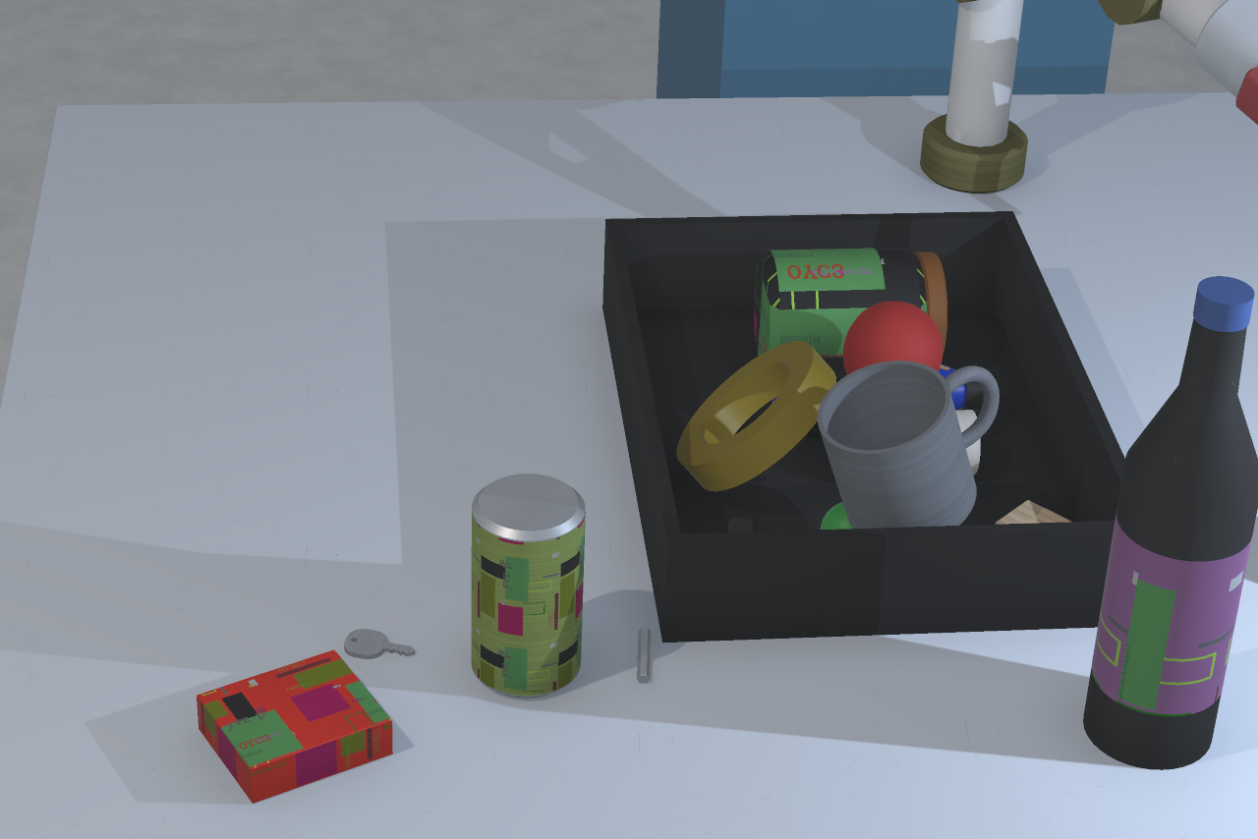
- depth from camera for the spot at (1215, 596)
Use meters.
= 1.50
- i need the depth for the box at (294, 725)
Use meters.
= 1.53
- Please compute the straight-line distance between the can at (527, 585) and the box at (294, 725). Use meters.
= 0.15
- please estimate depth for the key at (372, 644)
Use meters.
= 1.63
